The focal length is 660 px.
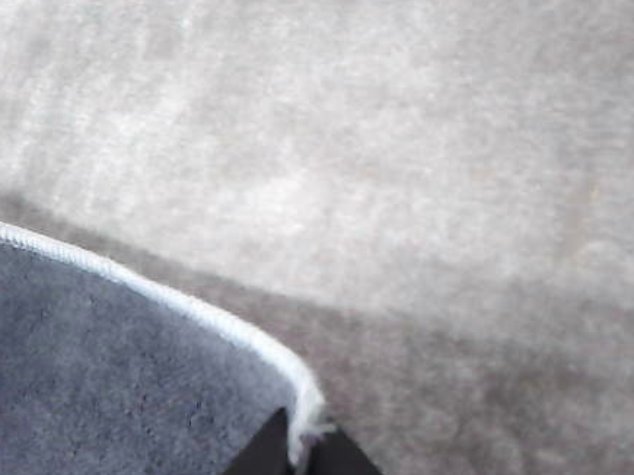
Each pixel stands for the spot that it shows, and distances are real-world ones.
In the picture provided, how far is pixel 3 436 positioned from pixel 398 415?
12.9 centimetres

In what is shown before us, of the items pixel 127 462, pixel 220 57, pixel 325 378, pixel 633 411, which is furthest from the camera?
pixel 220 57

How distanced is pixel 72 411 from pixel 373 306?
96 mm

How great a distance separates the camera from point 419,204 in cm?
13.8

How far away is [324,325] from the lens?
0.467 ft

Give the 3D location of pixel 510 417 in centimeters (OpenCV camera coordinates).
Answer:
(3.4, 3.1, 11.5)

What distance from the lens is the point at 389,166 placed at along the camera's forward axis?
14.5 cm

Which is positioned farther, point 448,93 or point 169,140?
point 169,140

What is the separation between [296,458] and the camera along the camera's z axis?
4.15 inches

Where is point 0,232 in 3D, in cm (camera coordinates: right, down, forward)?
(-10.0, -0.2, 20.8)

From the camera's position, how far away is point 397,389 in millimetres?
128

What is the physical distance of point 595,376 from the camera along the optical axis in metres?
0.11

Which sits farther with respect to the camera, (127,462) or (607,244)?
(127,462)

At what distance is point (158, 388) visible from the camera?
0.16 m

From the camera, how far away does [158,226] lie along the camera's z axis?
184 mm

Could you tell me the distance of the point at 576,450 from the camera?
108mm

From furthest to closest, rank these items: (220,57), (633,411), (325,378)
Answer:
(220,57) → (325,378) → (633,411)

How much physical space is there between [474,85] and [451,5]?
22mm

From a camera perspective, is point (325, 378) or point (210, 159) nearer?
point (325, 378)

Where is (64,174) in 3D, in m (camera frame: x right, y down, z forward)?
(-0.084, -0.021, 0.219)

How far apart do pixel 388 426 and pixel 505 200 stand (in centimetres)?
4.9
